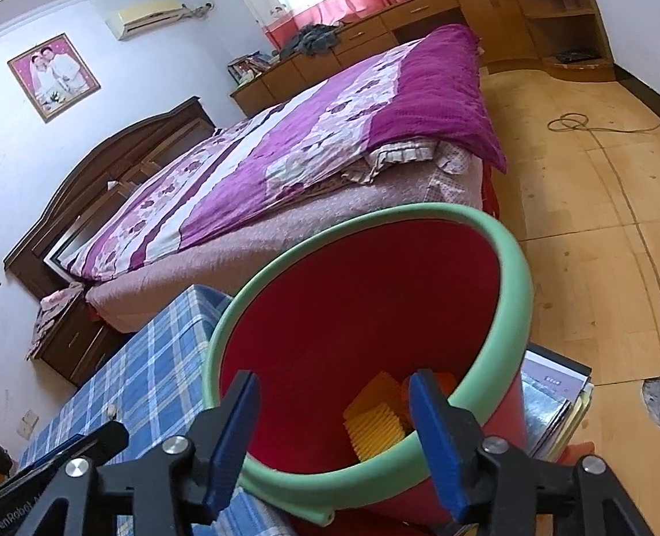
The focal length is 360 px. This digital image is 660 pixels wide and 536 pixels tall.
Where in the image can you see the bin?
[510, 291]

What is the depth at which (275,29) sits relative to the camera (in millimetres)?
2819

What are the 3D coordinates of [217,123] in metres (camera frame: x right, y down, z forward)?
(-1.062, -1.379, 3.034)

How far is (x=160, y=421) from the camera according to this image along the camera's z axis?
30.0cm

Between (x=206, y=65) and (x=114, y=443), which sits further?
(x=206, y=65)

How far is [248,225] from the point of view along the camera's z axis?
33.92 inches

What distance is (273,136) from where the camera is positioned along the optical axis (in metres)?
1.416

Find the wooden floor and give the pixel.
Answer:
(648,234)

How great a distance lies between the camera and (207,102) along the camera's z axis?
2958mm

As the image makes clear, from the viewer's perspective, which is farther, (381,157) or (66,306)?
(66,306)

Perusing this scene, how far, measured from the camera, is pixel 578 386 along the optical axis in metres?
0.324

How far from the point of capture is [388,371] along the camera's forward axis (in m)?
0.417

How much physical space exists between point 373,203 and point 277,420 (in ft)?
1.434

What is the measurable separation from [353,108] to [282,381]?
0.899 metres

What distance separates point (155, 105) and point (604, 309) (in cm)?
315.0

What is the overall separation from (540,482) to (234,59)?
4093 mm

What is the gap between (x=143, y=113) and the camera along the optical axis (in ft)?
7.796

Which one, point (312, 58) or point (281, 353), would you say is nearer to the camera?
point (281, 353)

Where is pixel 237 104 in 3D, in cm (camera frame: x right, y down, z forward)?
(-94.3, -168.8, 328.4)
